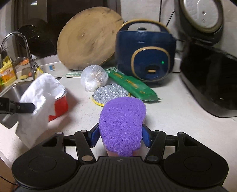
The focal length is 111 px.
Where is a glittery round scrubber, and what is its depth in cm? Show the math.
Pixel: (110, 92)
Edges: (93, 100), (123, 88)
Size in pixels = sqrt((123 - 93)^2 + (100 - 88)^2) = 32 px
True size: about 9.5 cm
Depth = focal length * true size / size in pixels = 111 * 9.5 / 32 = 33.0 cm
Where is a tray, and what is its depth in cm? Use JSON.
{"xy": [60, 104], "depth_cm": 25.3}
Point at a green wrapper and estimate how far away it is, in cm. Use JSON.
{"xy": [133, 86], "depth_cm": 29.6}
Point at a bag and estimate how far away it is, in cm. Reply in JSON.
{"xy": [39, 103], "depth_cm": 16.4}
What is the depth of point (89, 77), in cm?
34.7
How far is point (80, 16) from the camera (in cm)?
41.1
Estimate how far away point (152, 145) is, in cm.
7.1
